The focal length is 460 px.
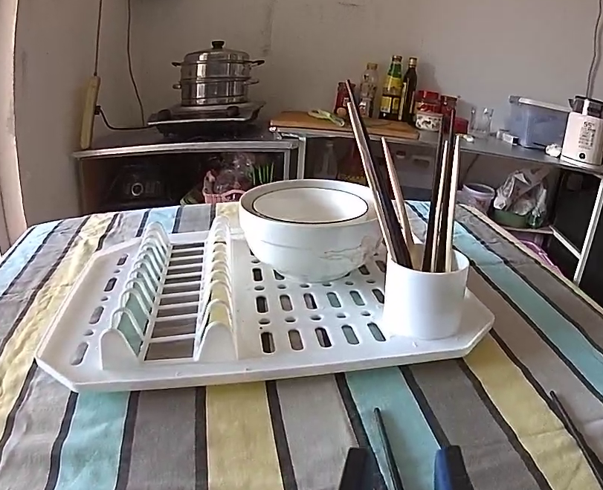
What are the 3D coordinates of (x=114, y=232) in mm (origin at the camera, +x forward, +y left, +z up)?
(563, 244, 26)

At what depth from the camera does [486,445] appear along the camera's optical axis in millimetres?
241

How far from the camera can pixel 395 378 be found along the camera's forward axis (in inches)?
11.86

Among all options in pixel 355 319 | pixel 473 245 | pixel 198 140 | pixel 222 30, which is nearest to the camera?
pixel 355 319

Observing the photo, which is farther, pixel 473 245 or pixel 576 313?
pixel 473 245

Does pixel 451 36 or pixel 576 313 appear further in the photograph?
pixel 451 36

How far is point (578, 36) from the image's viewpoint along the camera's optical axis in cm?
138.5

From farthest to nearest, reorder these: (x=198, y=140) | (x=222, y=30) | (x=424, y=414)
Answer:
(x=222, y=30) → (x=198, y=140) → (x=424, y=414)

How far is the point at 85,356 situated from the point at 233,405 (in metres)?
0.125

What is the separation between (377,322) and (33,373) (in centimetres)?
28.0

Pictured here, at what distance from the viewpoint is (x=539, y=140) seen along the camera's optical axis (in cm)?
136.8

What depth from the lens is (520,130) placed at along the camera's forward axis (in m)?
1.423

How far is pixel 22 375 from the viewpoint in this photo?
300mm

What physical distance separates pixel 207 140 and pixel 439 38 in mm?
877

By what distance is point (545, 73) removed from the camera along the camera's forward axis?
1457 millimetres

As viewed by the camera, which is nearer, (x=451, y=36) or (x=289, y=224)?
(x=289, y=224)

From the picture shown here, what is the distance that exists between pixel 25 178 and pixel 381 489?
117.2cm

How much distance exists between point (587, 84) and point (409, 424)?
1.725 metres

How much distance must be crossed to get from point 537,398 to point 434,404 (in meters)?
0.080

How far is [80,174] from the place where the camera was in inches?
50.58

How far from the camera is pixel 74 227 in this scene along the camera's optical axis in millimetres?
593

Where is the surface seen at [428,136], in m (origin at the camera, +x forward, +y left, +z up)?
(1.323, -0.367, 0.338)

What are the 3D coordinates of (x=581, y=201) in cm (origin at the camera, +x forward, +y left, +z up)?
(136.3, -94.3, 19.2)
